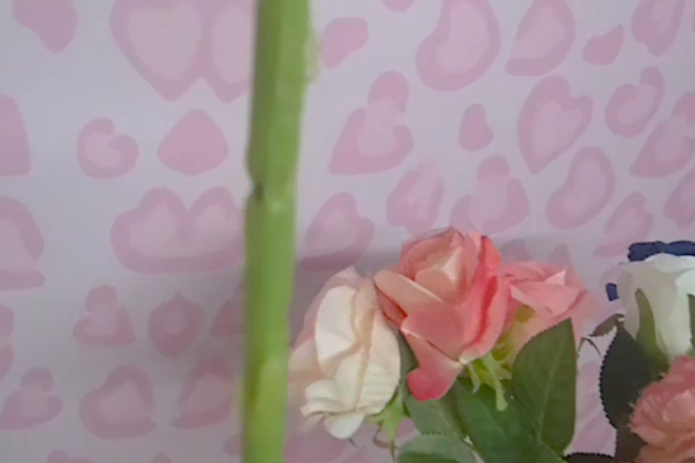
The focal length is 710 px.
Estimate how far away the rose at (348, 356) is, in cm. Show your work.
True span ≈ 6.0 cm
Opposite edges: (308, 418), (380, 308)
Span in the image = √((380 − 308)² + (418 − 308)²) = 131 px
Distance = focal length × true span / span in the image = 710 × 6.0 / 131 = 32.5 cm
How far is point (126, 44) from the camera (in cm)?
43.4
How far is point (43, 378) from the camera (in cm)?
49.9
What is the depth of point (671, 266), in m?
0.357
